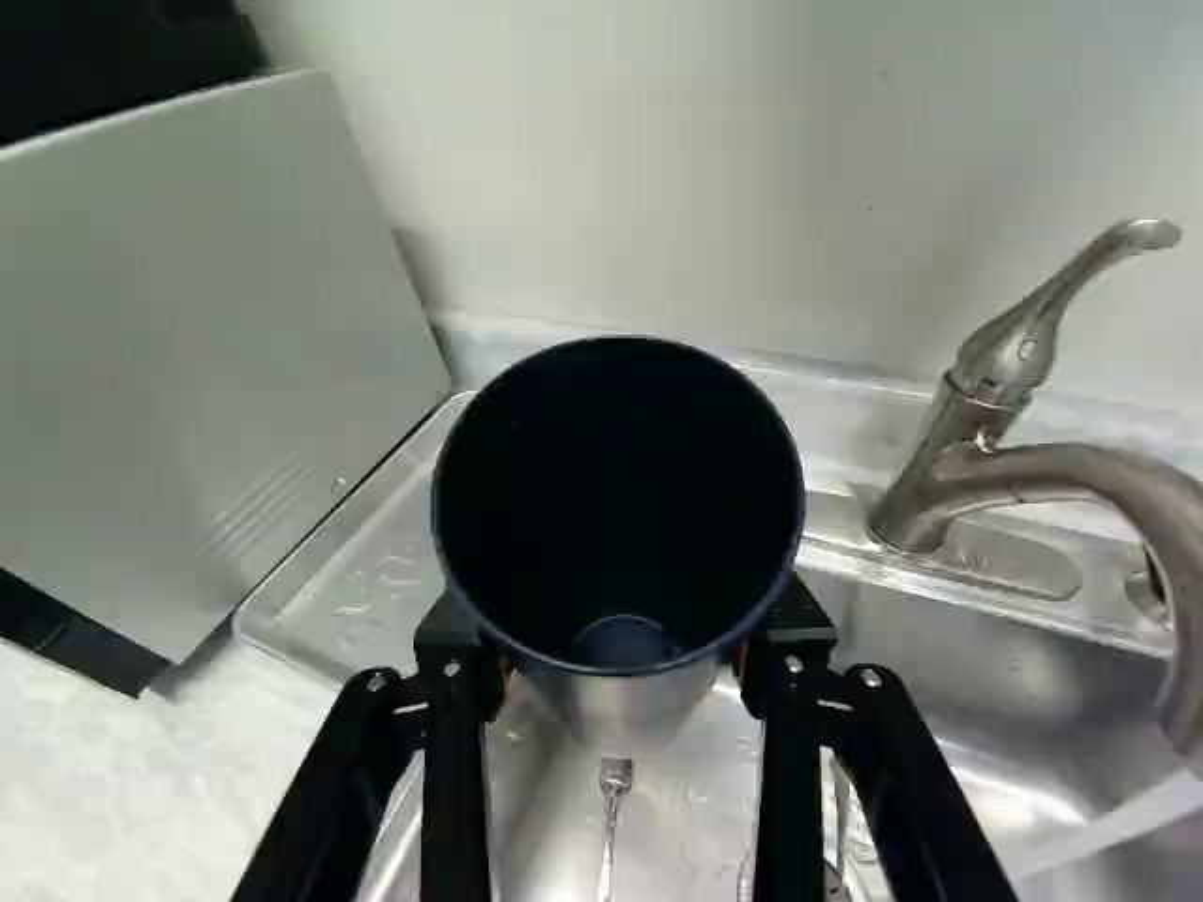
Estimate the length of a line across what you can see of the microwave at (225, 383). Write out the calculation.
Actual size ≈ 39.9 cm
Endpoints: (225, 87), (225, 634)
Size in pixels = 634 - 87 = 547 px
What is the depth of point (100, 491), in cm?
25.7
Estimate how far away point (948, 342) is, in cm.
36.9
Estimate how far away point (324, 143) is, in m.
0.330
